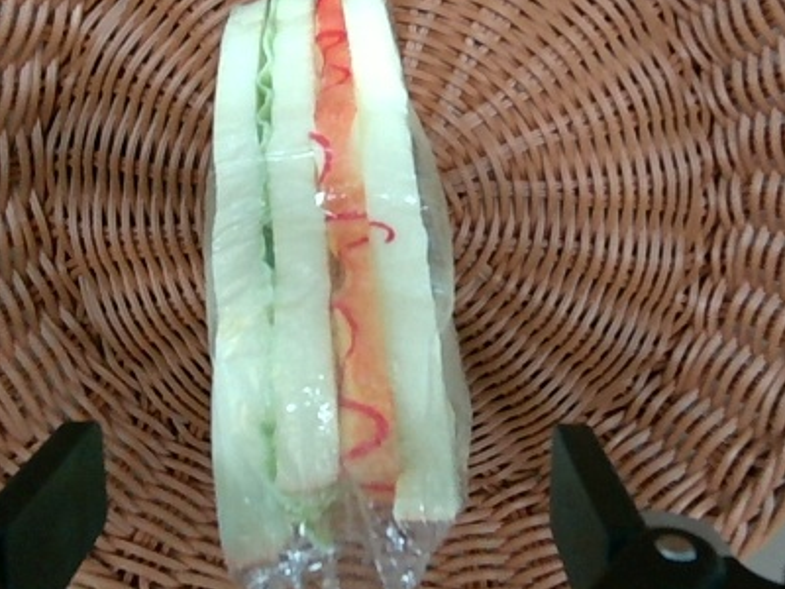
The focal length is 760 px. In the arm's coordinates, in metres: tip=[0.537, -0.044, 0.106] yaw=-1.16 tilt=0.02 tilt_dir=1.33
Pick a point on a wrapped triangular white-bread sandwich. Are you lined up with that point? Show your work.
Wrapped triangular white-bread sandwich: at (328, 322)
Going straight down, the gripper lands at: (333, 436)
Offset right in the picture ≈ 0.000 m
Offset up in the picture ≈ 0.027 m
Picture right, in the arm's axes = (cos(yaw), sin(yaw)) = (cos(-1.16), sin(-1.16)) = (0.399, -0.917)
Picture up, in the arm's axes = (-sin(yaw), cos(yaw)) = (0.917, 0.399)
Move = offset right × picture right + offset up × picture up = 0.000 × (0.399, -0.917) + 0.027 × (0.917, 0.399) = (0.025, 0.011) m
New position = tip + move = (0.537, -0.044) + (0.025, 0.011) = (0.562, -0.033) m
Distance to move = √(0.025² + 0.011²) = 0.027 m
Lined up (within 0.02 m)? 0.027 ≥ 0.02, so no
